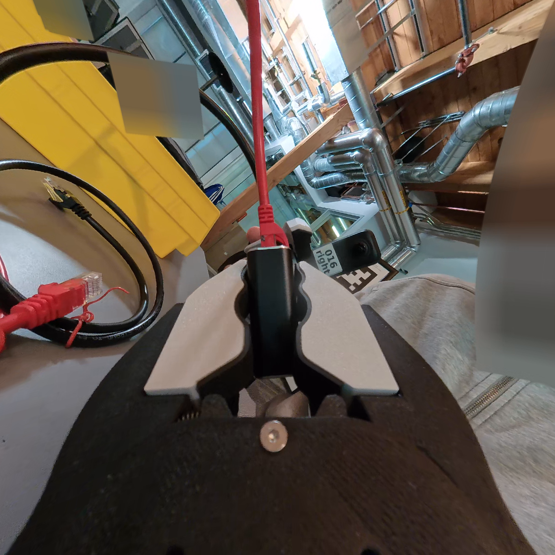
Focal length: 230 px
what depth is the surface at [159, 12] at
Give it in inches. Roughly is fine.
186

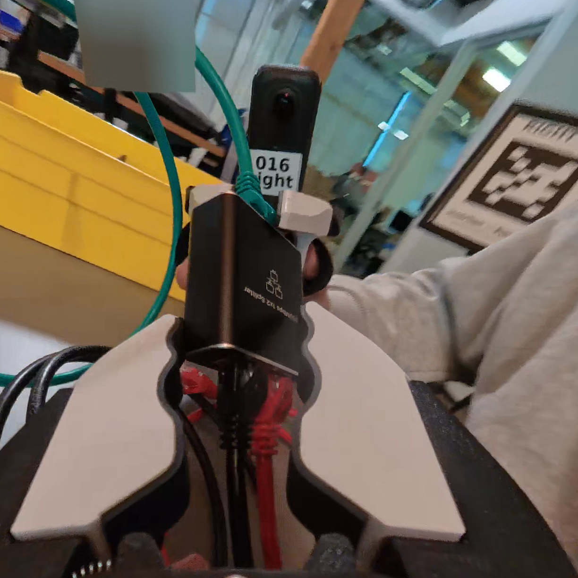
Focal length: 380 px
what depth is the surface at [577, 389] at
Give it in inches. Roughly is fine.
11

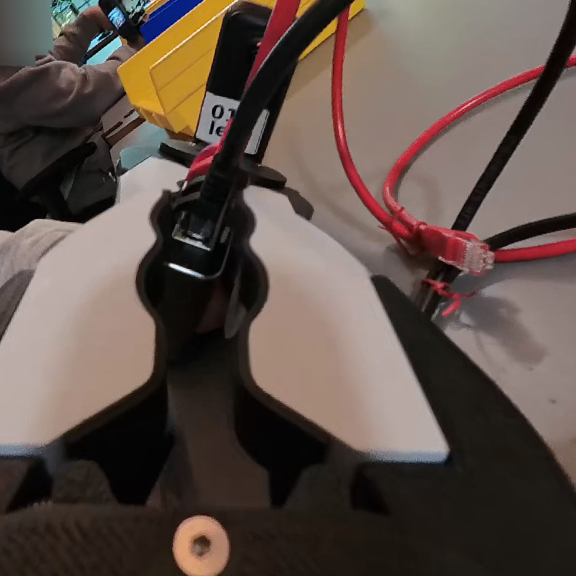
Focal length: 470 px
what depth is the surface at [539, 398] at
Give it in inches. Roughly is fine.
7

